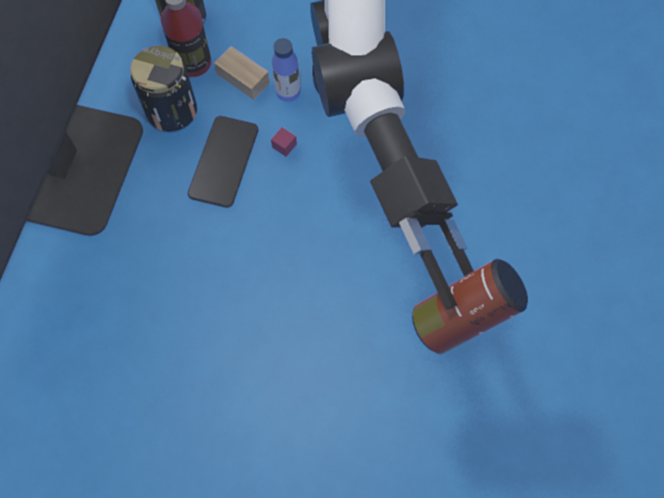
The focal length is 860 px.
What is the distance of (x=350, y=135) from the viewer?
4.719 feet

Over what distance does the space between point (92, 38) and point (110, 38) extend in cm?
16.2

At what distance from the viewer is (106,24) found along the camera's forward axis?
139.6 cm

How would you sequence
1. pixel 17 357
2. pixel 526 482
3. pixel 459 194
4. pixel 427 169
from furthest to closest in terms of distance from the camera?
pixel 459 194 > pixel 17 357 > pixel 526 482 > pixel 427 169

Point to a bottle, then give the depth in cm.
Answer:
[285,71], 138.0 cm

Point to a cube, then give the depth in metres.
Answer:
(283, 141), 1.401 metres

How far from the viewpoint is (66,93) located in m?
1.32

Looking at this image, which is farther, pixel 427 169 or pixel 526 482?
pixel 526 482

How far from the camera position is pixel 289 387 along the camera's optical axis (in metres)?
1.28

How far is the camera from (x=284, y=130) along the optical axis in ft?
4.62

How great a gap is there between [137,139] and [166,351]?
36.6 cm

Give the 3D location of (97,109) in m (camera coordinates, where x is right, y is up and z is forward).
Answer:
(-0.393, 0.234, 1.452)

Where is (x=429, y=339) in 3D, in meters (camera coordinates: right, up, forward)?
(0.110, -0.103, 0.969)

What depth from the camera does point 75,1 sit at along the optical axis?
4.178ft

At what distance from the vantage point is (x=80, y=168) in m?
1.41

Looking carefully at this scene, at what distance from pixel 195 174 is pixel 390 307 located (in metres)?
0.39

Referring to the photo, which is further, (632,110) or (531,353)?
(632,110)

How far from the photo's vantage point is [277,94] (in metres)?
1.46

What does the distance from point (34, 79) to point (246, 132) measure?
1.161 feet

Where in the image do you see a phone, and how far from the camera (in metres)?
(223, 162), 1.413 metres
